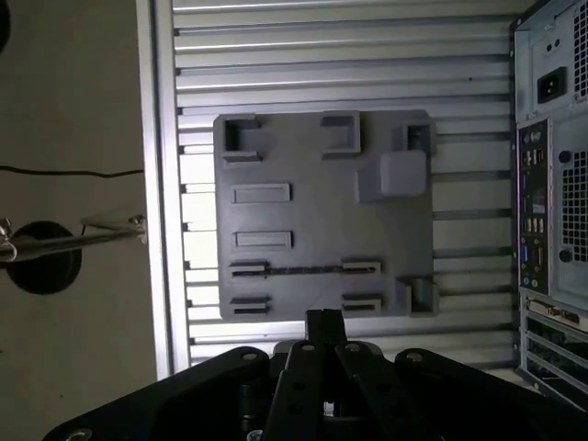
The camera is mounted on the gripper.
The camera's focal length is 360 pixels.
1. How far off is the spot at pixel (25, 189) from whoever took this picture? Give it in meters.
approx. 1.161 m
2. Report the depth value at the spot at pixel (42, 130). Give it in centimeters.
approx. 115.3 cm
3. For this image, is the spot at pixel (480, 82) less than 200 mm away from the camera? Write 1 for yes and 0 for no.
0
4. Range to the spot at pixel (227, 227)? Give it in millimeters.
approx. 362 mm
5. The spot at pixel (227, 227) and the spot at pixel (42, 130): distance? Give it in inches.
approx. 44.4 in
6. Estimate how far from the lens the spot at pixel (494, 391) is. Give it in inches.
approx. 3.5 in
